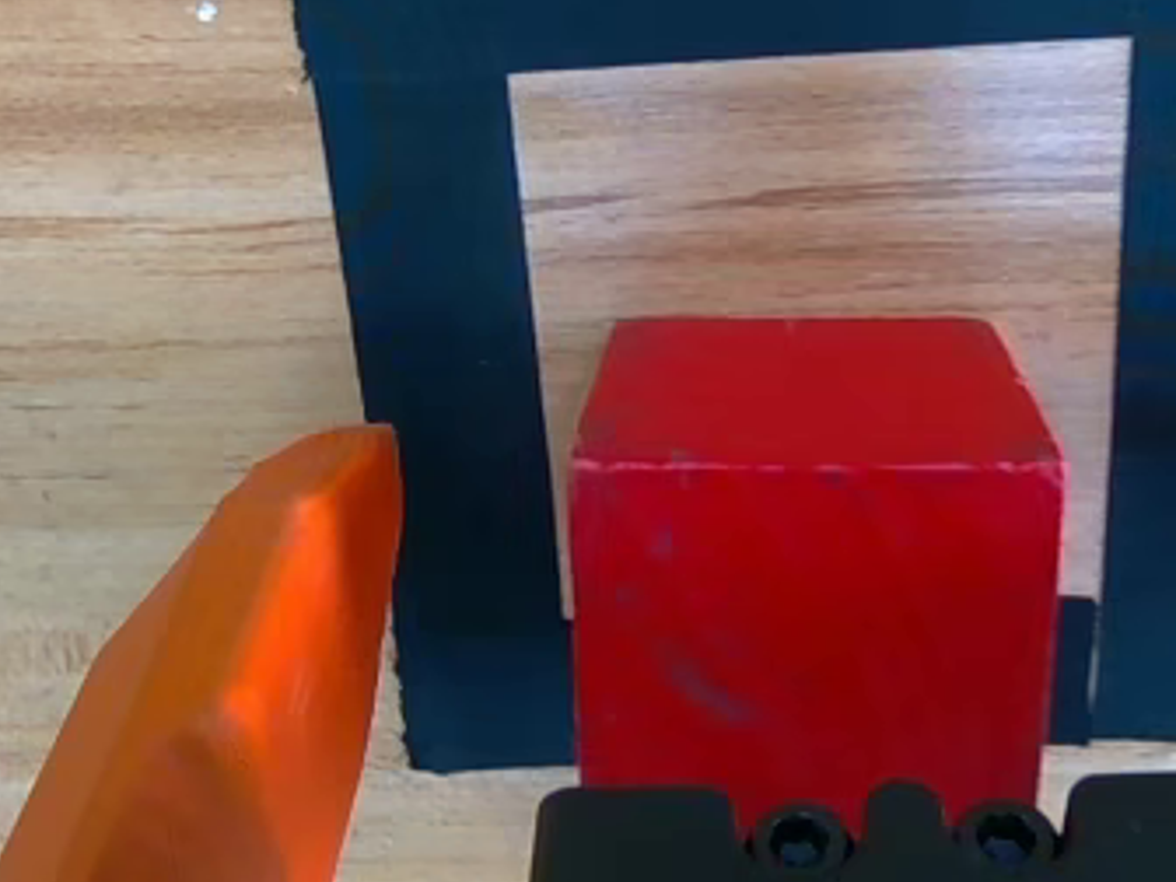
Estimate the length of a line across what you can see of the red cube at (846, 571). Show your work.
True span ≈ 4.2 cm
Edges: (571, 568), (1057, 574)
Apparent span = √((1057 - 571)² + (574 - 568)²) = 486 px
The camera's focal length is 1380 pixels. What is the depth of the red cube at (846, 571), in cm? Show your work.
Distance = focal length · true span / apparent span = 1380 · 4.2 / 486 = 11.9 cm
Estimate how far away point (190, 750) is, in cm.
9.9
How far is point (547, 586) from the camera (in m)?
0.158
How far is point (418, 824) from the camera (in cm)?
17.0
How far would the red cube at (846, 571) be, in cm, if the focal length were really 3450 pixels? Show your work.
Distance = focal length · true span / apparent span = 3450 · 4.2 / 486 = 29.8 cm
